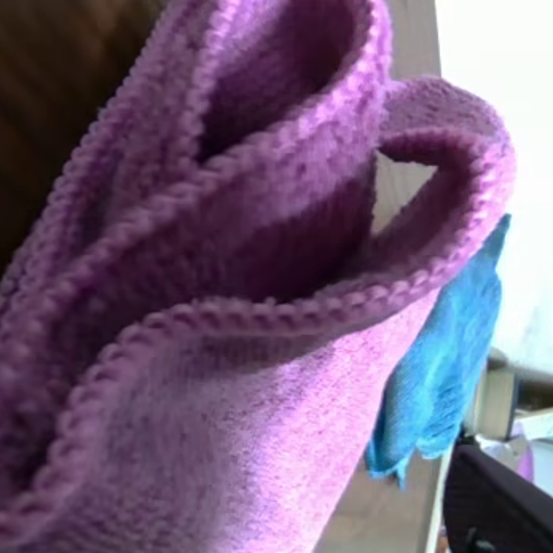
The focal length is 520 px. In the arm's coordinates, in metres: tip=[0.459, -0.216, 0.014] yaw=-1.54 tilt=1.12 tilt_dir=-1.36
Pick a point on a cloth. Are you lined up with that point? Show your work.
Cloth: pixel (134, 432)
Spot straight below the gripper: (244, 469)
Gap right in the picture ≈ -0.027 m
Gap up in the picture ≈ 0.023 m
Picture right, in the arm's axes = (cos(yaw), sin(yaw)) = (cos(-1.54), sin(-1.54)) = (0.031, -1.000)
Picture up, in the arm's axes = (-sin(yaw), cos(yaw)) = (1.000, 0.031)
Move = gap right × picture right + gap up × picture up = -0.027 × (0.031, -1.000) + 0.023 × (1.000, 0.031) = (0.022, 0.028) m
New position = tip + move = (0.459, -0.216) + (0.022, 0.028) = (0.481, -0.188) m
Distance to move = √(0.022² + 0.028²) = 0.036 m
Lined up (within 0.02 m)? 0.036 ≥ 0.02, so no
